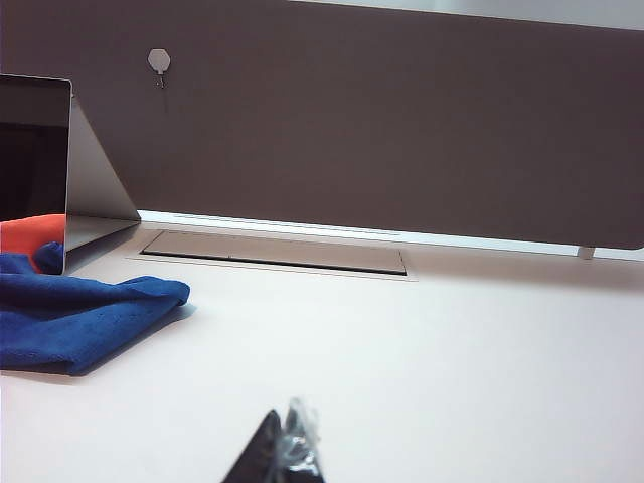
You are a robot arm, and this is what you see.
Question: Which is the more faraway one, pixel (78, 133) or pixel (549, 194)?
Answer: pixel (549, 194)

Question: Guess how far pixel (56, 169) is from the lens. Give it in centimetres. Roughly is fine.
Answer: 56 cm

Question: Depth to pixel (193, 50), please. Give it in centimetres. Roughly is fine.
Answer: 66 cm

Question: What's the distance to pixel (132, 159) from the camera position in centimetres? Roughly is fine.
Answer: 72 cm

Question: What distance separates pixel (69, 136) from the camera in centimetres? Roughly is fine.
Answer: 55 cm

